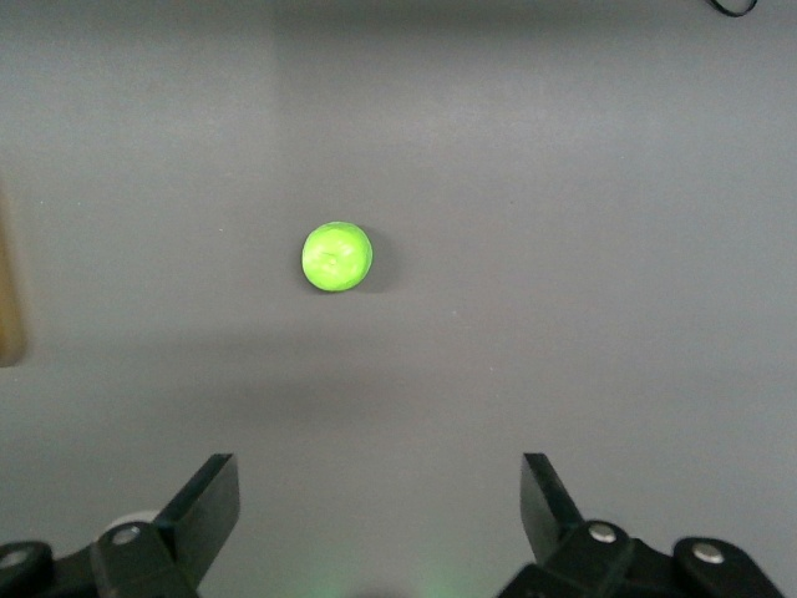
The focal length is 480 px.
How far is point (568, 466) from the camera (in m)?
0.638
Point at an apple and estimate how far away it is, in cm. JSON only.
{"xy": [336, 258], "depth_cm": 50.8}
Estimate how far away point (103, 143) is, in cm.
53.7
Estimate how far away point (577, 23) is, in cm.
51.5
